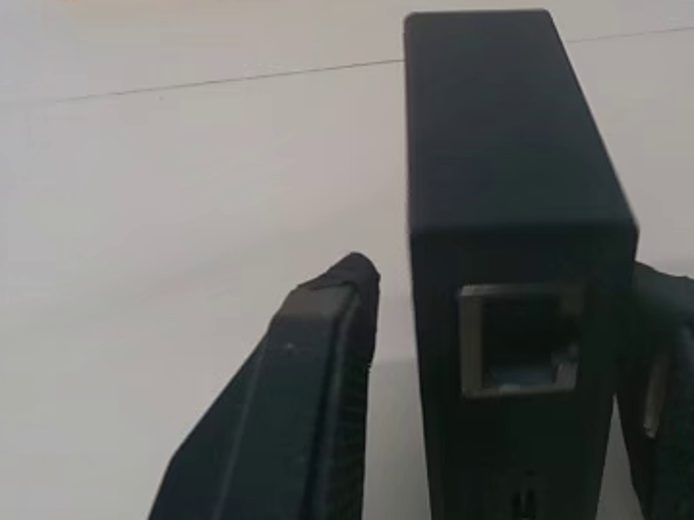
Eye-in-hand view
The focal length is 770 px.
The 3D distance between the box @ x=517, y=277 and the surface at x=578, y=325 comes to 0.009 m.
The 3D distance between the surface at x=563, y=468 and the surface at x=590, y=215 comes to 0.034 m.
The 3D distance between the surface at x=656, y=422 and the surface at x=503, y=202 comes to 0.031 m.
The 3D distance between the surface at x=213, y=74 and the surface at x=171, y=484 comes to 0.199 m.
